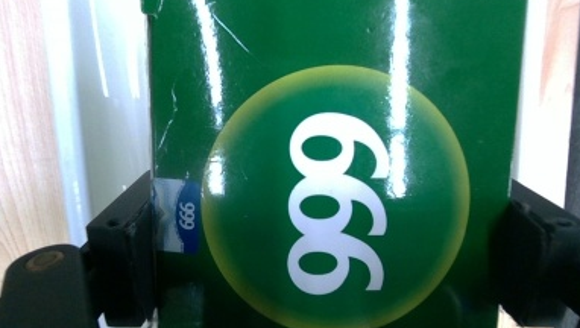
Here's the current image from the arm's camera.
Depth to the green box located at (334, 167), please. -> 6.9 centimeters
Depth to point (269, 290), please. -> 7.3 centimeters
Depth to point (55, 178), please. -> 21.7 centimeters
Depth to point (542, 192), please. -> 30.9 centimeters
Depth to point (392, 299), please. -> 7.4 centimeters
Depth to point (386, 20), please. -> 6.5 centimeters
